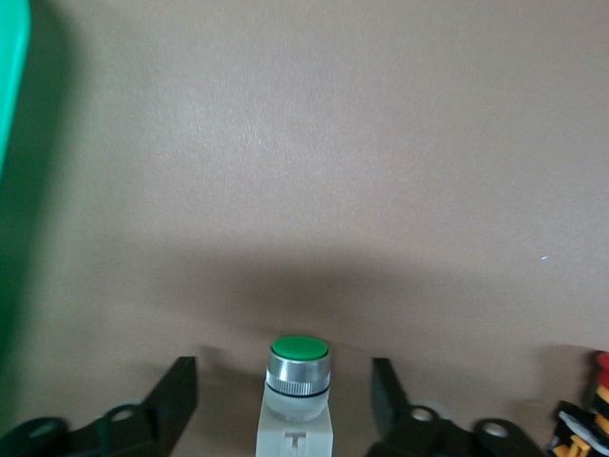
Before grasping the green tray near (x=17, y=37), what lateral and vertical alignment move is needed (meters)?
left: 0.092 and up: 0.134
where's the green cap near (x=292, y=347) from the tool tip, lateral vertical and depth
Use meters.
right: 0.004, up: 0.014 and back: 0.006
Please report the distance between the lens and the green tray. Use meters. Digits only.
0.130
